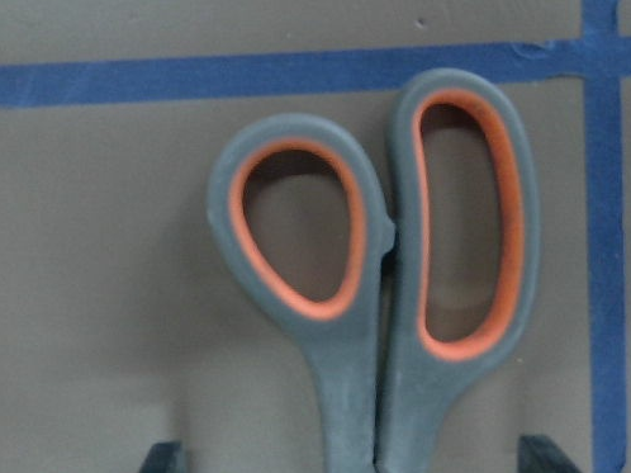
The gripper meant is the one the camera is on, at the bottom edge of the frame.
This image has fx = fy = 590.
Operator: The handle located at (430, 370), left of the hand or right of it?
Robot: I'd say right.
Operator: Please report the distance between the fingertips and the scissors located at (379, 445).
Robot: Something like 1.8cm.
